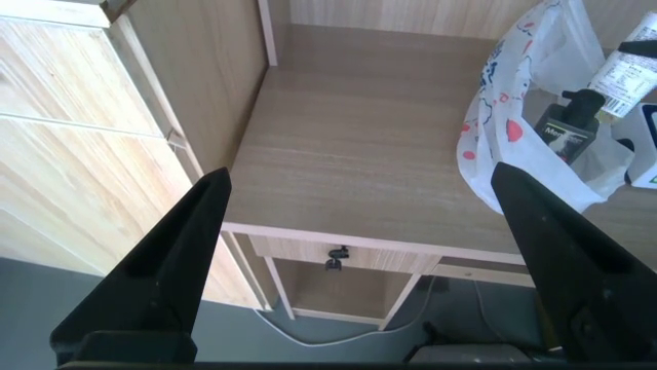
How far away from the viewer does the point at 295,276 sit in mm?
928

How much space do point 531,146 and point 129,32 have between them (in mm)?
415

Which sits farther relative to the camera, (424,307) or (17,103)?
(424,307)

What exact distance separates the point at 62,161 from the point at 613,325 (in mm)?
570

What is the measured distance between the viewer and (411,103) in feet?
1.846

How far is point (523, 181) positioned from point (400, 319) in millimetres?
1006

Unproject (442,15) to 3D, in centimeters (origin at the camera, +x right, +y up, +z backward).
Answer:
(21.7, 32.6, -63.2)

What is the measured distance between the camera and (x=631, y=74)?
1.261 ft

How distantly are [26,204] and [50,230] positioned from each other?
0.126 m

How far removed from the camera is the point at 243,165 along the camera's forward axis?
1.591 ft

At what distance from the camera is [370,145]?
1.672ft

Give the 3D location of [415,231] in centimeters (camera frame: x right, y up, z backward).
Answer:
(11.2, -5.0, -43.0)

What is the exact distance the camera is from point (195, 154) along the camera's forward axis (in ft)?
1.374

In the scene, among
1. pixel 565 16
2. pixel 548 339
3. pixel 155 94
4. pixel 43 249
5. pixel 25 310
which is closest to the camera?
pixel 155 94

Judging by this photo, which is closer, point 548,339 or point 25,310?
point 548,339

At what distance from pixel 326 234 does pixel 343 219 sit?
0.098 feet

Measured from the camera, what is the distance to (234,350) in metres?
0.986

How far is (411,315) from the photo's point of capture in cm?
103.6

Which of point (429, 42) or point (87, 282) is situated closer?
point (429, 42)

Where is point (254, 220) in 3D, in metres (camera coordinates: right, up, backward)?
(-0.091, -0.036, -0.436)

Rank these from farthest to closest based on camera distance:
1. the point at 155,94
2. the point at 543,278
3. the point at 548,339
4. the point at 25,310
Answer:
the point at 25,310 → the point at 548,339 → the point at 155,94 → the point at 543,278

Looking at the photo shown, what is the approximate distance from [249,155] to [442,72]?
0.374 m

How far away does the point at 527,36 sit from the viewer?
45.9 centimetres
